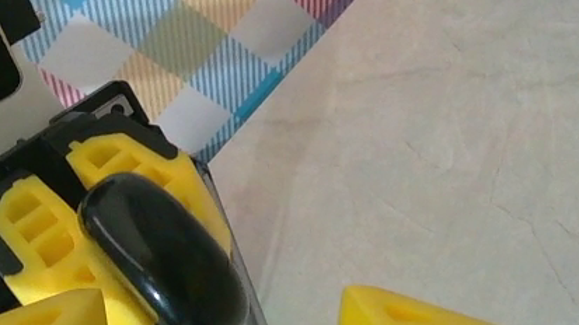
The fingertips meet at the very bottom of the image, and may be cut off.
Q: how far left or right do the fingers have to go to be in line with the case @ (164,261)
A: 1.1 cm to the left
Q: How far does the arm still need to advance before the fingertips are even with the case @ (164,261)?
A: 2.1 cm
